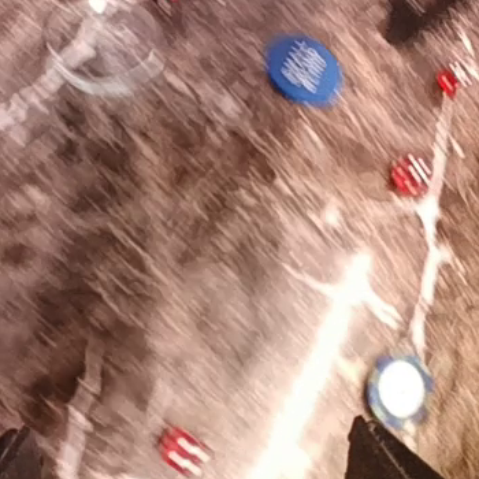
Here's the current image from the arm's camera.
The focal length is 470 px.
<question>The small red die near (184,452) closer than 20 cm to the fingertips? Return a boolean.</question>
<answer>True</answer>
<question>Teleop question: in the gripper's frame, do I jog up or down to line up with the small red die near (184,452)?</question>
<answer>Down</answer>
